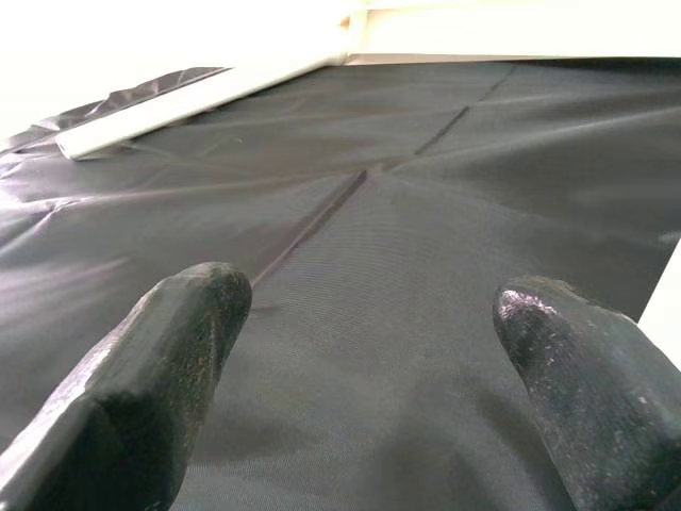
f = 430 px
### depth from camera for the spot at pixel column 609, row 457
0.062 metres

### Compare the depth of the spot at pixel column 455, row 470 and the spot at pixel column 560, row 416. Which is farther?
The spot at pixel column 455, row 470

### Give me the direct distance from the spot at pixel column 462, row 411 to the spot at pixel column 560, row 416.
0.076 metres

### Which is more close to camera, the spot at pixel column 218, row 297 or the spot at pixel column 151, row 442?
The spot at pixel column 151, row 442

